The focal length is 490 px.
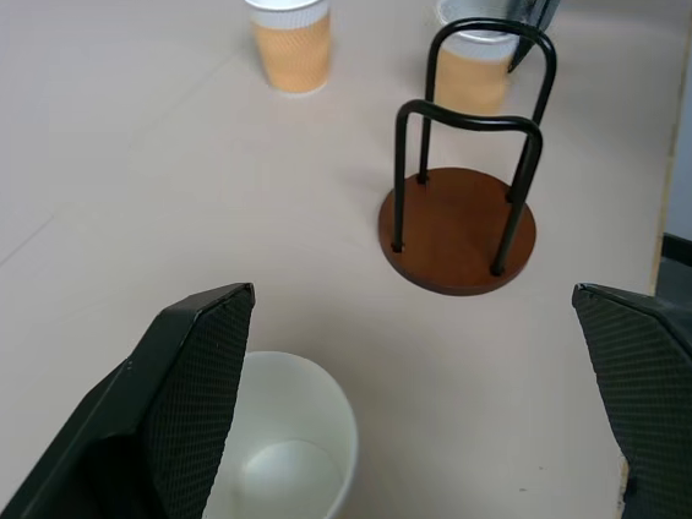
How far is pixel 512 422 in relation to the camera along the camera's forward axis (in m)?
0.251

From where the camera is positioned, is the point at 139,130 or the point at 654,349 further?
the point at 139,130

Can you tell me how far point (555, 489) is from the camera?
0.761 ft

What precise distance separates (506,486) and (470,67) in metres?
0.266

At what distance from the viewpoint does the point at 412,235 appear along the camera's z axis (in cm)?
31.6

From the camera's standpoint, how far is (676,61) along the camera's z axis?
41.5 cm

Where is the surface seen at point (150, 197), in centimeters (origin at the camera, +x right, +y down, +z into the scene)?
(-14.7, -4.7, 36.8)

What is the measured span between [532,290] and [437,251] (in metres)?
0.063

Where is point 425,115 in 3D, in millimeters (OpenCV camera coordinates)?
(35, -64, 213)

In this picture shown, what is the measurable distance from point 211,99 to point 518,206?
0.302 meters

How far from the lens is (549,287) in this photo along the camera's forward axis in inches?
11.66

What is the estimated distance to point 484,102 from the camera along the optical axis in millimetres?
358

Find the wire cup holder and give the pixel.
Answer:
(457, 227)

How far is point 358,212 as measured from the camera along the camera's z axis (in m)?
0.343

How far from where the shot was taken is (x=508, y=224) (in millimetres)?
257

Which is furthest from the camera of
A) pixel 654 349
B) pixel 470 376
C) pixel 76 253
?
pixel 76 253

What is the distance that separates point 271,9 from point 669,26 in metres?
0.372

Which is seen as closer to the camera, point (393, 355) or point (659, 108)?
point (393, 355)
